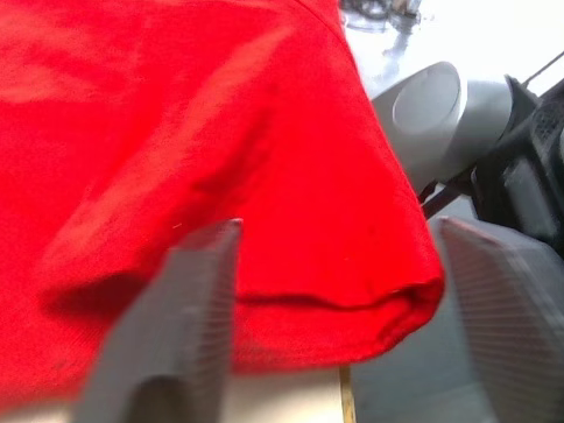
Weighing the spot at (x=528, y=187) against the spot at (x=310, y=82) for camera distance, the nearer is the spot at (x=310, y=82).
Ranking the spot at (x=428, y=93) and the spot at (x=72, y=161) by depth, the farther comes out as the spot at (x=428, y=93).
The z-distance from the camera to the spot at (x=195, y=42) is 6 inches.
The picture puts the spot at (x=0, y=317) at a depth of 4 inches.
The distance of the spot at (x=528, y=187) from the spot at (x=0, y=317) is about 9 inches.
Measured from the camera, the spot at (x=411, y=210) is 5 inches away.
